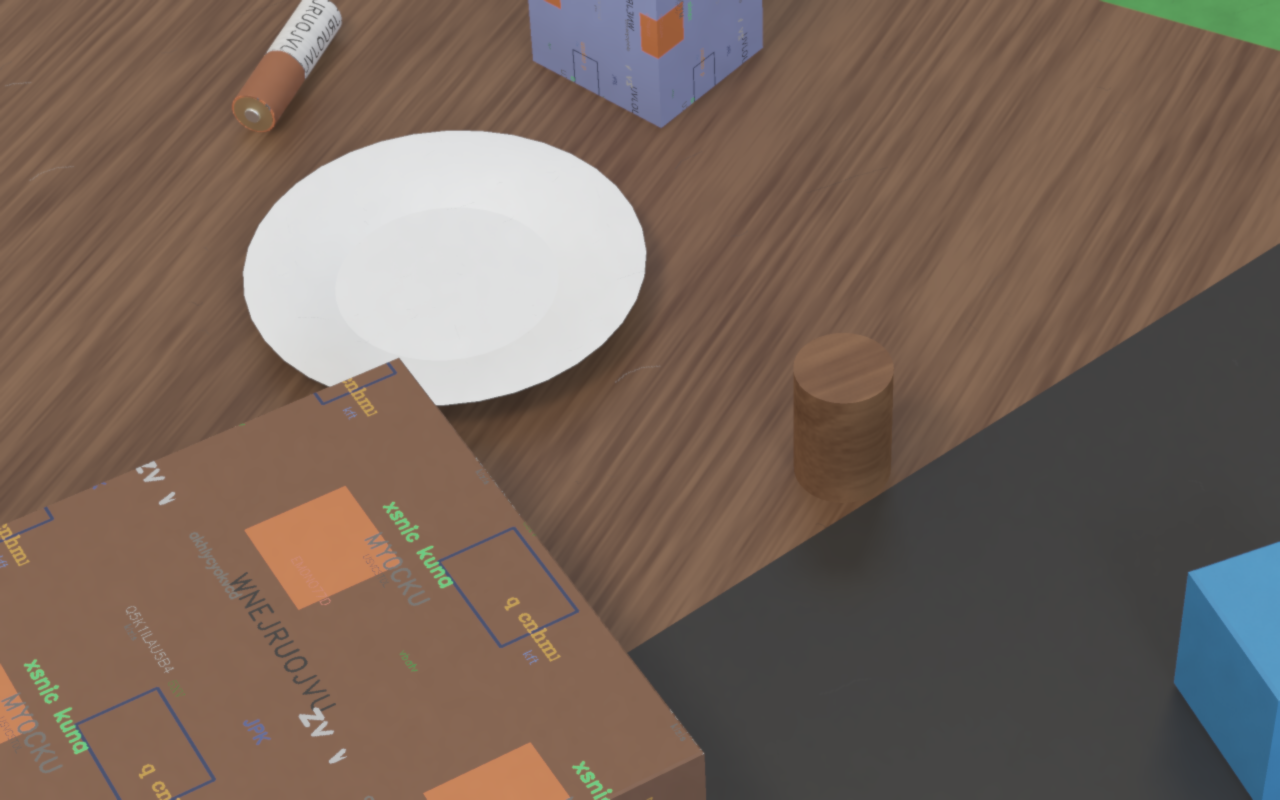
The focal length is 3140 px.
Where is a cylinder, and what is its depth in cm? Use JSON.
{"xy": [843, 417], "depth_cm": 104.2}
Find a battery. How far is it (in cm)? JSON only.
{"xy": [286, 64], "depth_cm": 122.2}
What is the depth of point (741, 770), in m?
0.99
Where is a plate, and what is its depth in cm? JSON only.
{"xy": [446, 264], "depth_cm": 115.7}
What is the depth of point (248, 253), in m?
1.15
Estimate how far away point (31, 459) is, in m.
1.10
